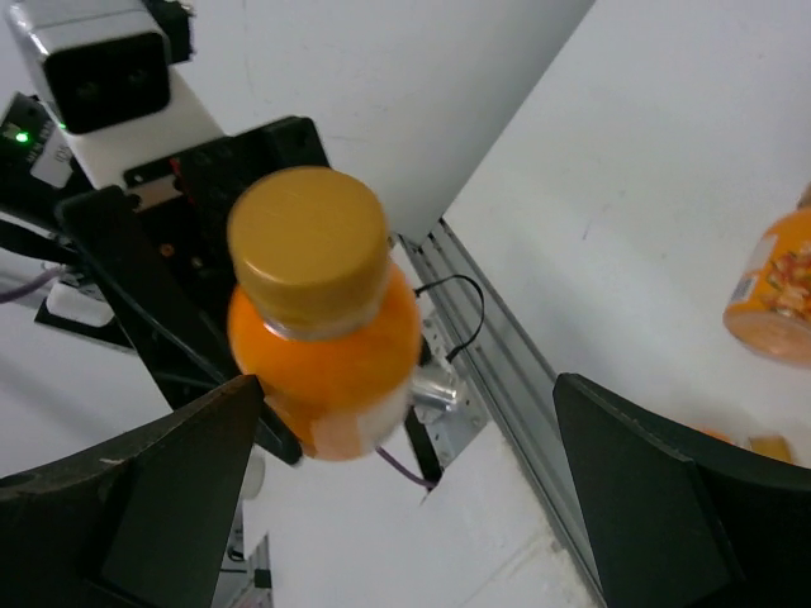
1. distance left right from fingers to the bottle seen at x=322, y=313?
Estimate: 19 mm to the left.
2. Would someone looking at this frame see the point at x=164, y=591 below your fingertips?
Yes.
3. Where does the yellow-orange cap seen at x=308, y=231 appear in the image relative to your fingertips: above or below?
The yellow-orange cap seen at x=308, y=231 appears above the fingertips in the image.
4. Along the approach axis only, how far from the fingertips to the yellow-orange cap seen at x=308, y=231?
Estimated 6 mm.
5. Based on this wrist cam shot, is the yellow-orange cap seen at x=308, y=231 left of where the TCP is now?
yes
